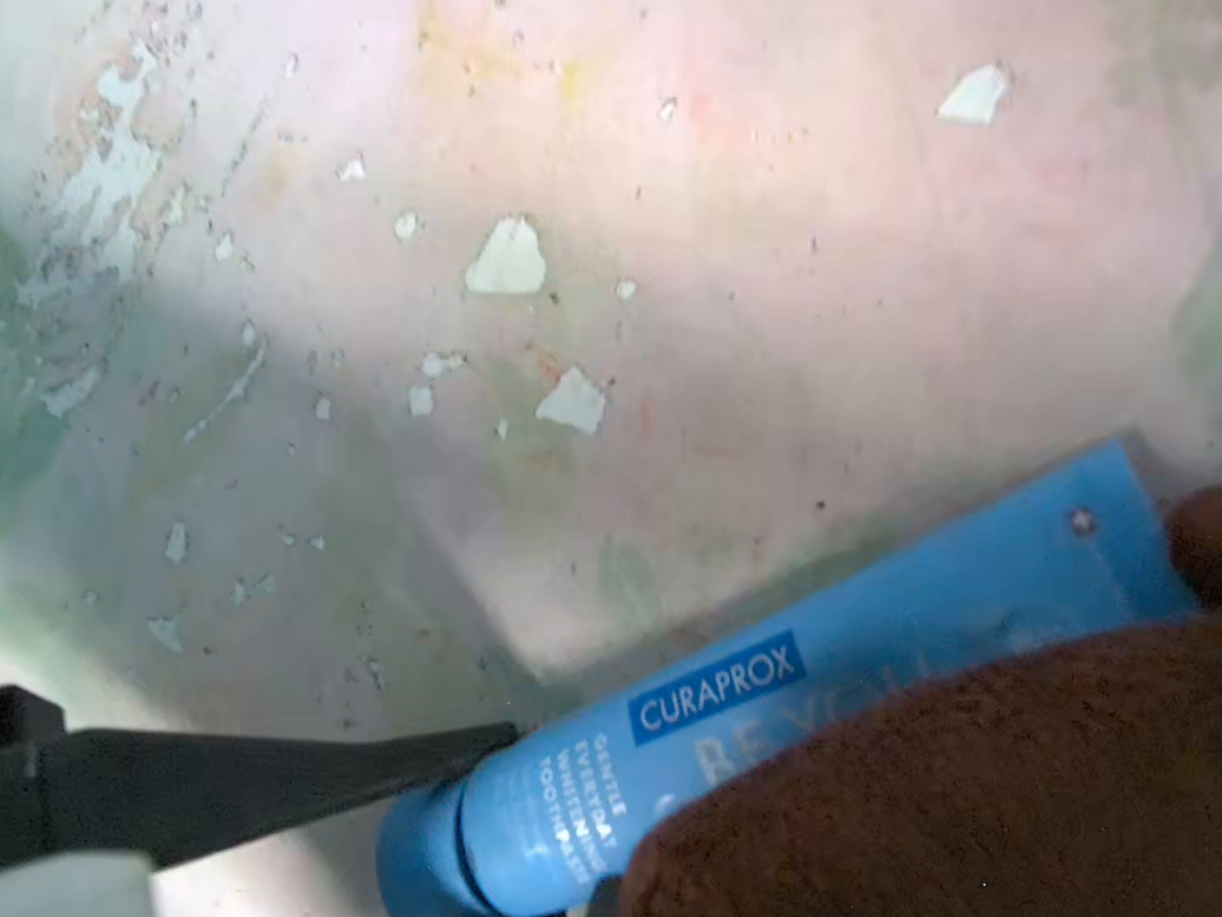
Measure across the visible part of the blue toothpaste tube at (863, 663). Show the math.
Actual size: about 14.8 cm
Opposite edges: (382, 892), (1158, 523)
Size in pixels = sqrt((1158 - 382)^2 + (892 - 523)^2) = 859 px
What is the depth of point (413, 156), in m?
0.197
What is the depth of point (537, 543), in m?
0.177
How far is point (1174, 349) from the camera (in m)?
0.129
